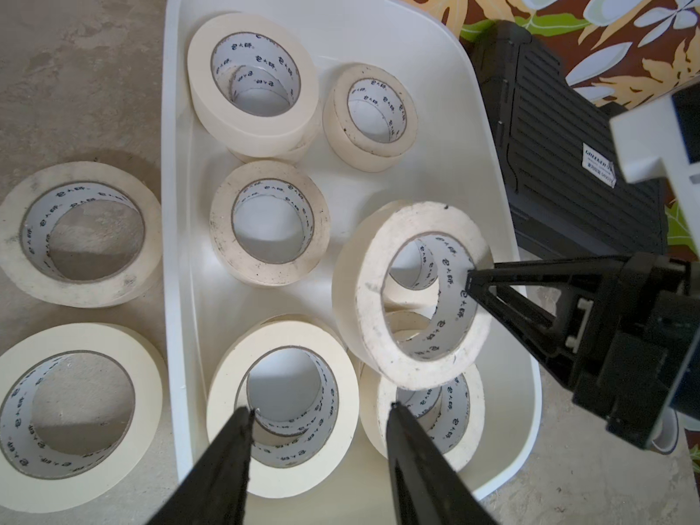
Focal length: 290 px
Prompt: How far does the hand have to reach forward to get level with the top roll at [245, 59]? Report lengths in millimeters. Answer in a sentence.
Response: The forward offset of the top roll at [245, 59] from the gripper's fingertips along the approach axis is 285 mm.

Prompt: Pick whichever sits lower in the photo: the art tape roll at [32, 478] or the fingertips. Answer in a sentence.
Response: In the photo, the art tape roll at [32, 478] appears lower than the fingertips.

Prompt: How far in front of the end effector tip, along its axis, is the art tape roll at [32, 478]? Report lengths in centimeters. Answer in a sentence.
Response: Only counting the approach direction, the art tape roll at [32, 478] is forward of the fingertip plane by 5.2 cm.

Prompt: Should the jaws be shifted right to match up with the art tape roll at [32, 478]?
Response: No

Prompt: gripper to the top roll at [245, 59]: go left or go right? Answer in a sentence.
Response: The top roll at [245, 59] lies to the gripper's left.

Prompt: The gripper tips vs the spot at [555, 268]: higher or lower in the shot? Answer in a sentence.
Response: The gripper tips are lower in the shot.

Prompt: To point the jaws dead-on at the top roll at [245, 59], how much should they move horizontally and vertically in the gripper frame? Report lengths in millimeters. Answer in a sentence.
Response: To center the top roll at [245, 59] on the tool axis, the gripper moves 80 mm to the left and 121 mm up.

